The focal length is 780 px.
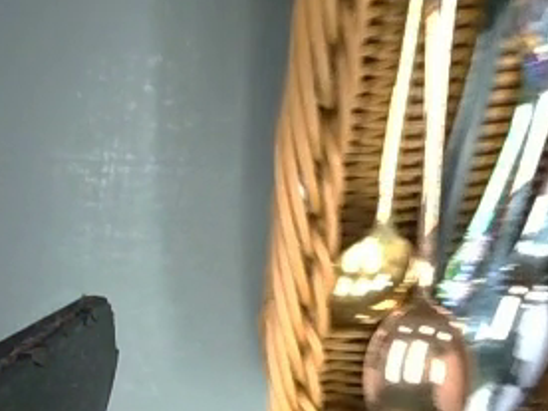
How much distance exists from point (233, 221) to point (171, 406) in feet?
0.275

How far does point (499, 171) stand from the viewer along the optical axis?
254 millimetres

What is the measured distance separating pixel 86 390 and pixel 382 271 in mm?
145

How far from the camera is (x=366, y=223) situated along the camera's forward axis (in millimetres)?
259

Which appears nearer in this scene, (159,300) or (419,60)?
(419,60)

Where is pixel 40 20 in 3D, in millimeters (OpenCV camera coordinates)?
(-64, -51, 219)

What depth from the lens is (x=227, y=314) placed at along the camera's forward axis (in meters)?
0.282

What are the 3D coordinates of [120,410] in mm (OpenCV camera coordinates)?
(-57, 77, 295)

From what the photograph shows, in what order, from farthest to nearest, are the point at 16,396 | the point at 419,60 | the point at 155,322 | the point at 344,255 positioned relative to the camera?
the point at 155,322
the point at 344,255
the point at 419,60
the point at 16,396

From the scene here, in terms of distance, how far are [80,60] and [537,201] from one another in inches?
6.06

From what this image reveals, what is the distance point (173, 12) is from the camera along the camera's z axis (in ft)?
0.736

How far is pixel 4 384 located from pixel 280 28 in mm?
153

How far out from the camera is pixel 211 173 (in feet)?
0.827

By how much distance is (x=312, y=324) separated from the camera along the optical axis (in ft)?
0.701

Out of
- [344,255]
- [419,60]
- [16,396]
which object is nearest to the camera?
[16,396]

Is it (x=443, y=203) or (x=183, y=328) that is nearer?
(x=443, y=203)

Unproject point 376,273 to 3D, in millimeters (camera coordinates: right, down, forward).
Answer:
(35, 23, 263)

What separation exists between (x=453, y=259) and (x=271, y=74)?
0.299ft

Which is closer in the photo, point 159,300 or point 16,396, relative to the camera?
point 16,396

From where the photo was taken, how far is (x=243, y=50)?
0.234 m

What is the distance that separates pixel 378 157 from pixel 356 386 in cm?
9.8

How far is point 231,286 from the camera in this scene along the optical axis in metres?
0.276

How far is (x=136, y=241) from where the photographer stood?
26.0cm
